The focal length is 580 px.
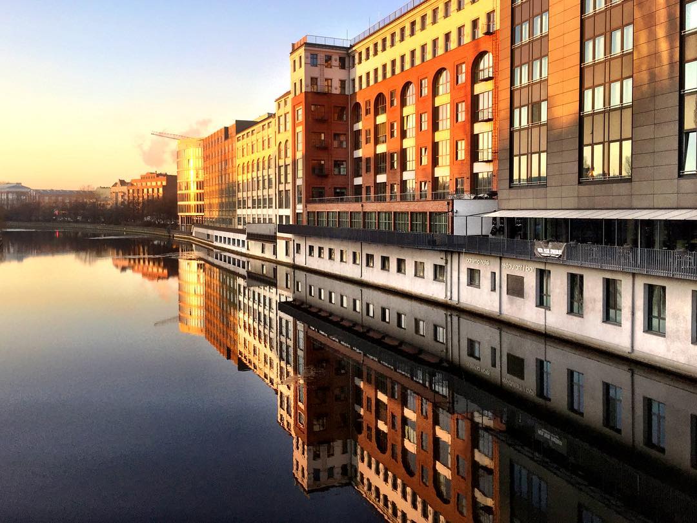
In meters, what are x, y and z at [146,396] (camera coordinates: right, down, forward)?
(-7.77, 5.18, 22.36)

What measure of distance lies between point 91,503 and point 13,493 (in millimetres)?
2130

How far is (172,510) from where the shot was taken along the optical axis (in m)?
13.8

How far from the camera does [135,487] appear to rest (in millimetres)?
14922

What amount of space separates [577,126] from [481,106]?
15.3m

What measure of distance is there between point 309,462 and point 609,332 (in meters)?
16.0

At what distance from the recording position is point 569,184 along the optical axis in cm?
3219

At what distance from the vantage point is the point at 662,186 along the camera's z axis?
26344 millimetres

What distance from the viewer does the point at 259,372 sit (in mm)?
26359

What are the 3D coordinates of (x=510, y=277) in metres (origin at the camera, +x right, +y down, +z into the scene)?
(9.20, 0.90, 32.88)

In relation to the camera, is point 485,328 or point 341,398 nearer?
point 341,398

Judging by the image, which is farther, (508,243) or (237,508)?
(508,243)

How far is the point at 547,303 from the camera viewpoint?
30.2 metres

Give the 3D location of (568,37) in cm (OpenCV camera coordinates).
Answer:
(1193, -1214, 3150)

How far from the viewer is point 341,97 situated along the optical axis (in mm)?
67438

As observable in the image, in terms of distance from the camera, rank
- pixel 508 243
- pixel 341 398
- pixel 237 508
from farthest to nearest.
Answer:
1. pixel 508 243
2. pixel 341 398
3. pixel 237 508

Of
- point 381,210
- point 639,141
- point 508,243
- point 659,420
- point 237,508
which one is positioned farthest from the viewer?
point 381,210

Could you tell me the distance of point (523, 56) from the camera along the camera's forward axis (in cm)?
3569

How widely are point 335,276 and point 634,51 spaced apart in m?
35.2

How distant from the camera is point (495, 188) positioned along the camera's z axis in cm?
4350

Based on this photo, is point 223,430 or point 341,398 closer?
point 223,430

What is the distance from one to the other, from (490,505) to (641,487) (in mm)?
3779

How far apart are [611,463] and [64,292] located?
4619 cm
